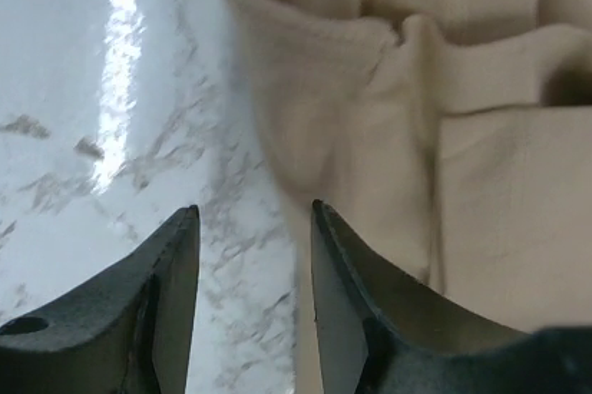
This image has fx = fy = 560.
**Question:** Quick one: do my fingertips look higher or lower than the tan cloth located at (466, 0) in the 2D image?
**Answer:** lower

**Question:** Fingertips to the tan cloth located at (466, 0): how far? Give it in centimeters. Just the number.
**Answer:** 7.8

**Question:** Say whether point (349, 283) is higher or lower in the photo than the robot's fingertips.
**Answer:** lower

